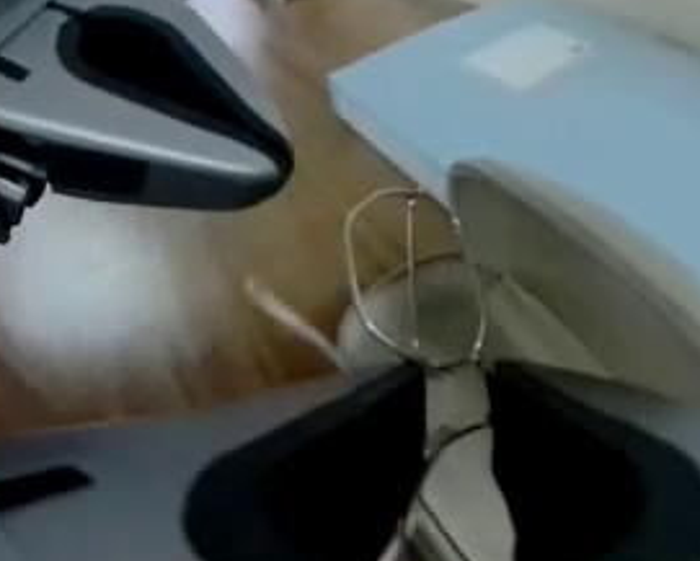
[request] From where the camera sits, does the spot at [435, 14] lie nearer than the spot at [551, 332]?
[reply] no
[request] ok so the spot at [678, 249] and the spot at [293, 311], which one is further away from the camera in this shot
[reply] the spot at [293, 311]
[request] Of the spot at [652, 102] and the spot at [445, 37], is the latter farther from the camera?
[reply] yes
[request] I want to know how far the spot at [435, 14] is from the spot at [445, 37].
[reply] 16.4 cm
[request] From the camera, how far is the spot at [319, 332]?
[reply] 21.3 cm
